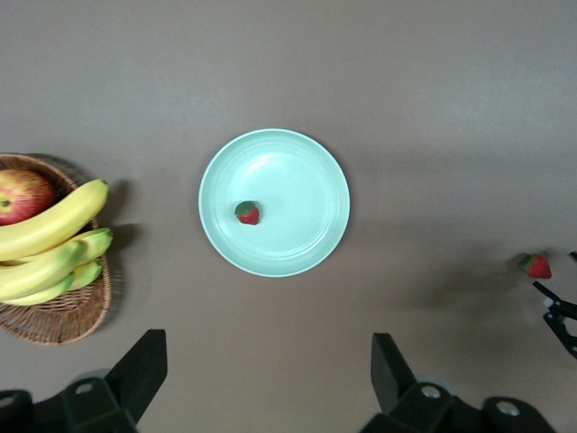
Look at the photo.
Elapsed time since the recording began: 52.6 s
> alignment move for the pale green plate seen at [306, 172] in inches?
I'd say 1.2 inches right and 3.9 inches up.
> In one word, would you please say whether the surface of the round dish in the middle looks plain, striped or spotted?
Plain
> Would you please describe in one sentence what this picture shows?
A robot's view from above shows a pale turquoise plate with a strawberry on it, a basket of bananas and an apple to the left, and another strawberry near a black gripper on the right, all on a grey surface.
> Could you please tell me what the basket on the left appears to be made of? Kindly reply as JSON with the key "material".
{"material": "wicker"}
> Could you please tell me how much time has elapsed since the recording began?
The elapsed time is 52.6 s.
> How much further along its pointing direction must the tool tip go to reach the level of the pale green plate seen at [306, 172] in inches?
Approximately 12.3 inches.
